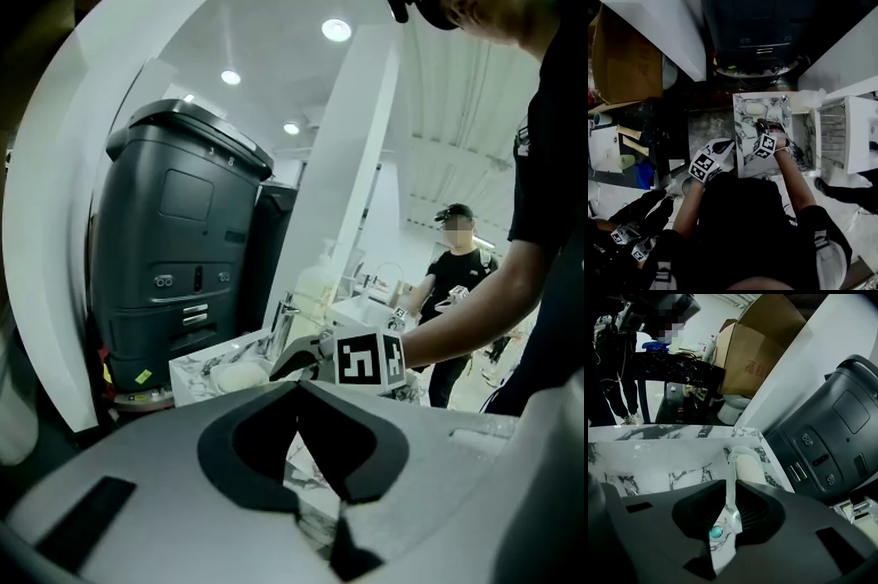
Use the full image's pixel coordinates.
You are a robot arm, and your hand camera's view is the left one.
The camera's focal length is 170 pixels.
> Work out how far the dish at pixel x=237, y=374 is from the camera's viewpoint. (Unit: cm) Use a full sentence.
The camera is separated from the dish at pixel x=237, y=374 by 30.6 cm.
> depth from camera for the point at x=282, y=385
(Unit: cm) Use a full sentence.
The point at x=282, y=385 has a depth from the camera of 10.0 cm.
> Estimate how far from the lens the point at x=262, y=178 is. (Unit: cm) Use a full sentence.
The z-distance from the camera to the point at x=262, y=178 is 63.8 cm.
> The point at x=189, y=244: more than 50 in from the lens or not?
no
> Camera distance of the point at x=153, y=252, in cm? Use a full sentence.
The z-distance from the camera to the point at x=153, y=252 is 39.8 cm.
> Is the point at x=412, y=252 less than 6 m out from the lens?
yes
